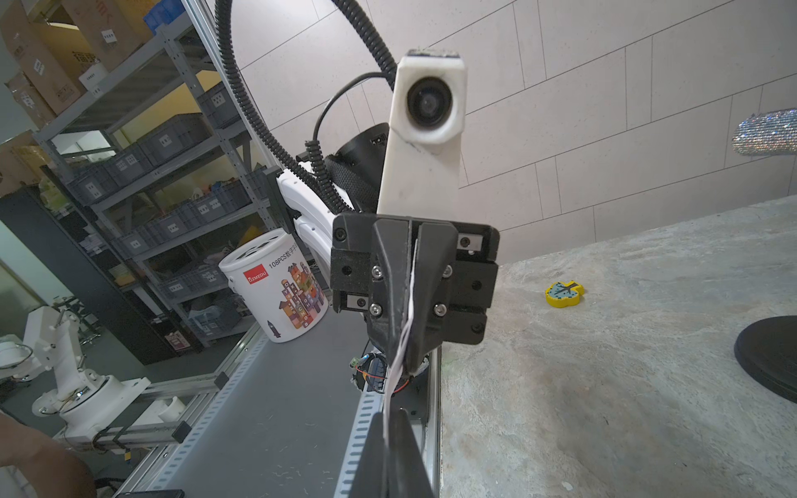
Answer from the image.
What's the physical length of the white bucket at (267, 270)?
Approximately 10.6 inches.
